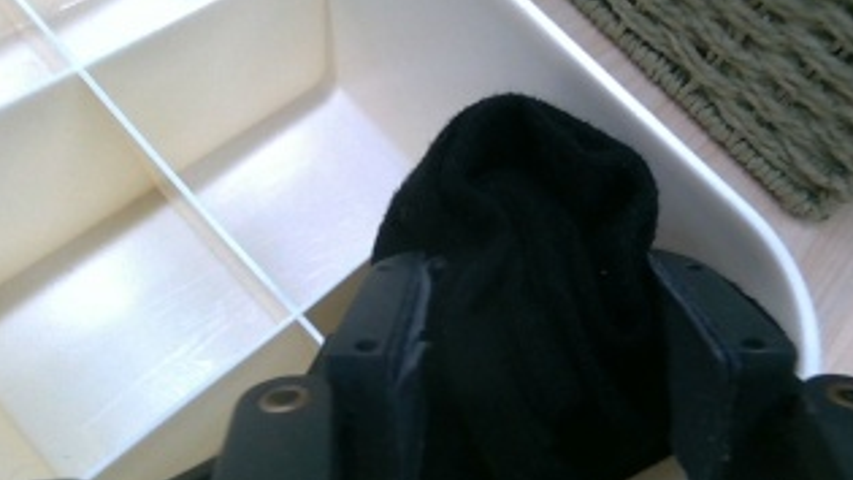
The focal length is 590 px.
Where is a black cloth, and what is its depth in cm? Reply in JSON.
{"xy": [523, 199], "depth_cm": 9.5}
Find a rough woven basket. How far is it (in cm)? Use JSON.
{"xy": [843, 50], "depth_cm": 15.0}
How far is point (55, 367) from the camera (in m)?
0.132
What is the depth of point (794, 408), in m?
0.065
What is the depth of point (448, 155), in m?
0.090
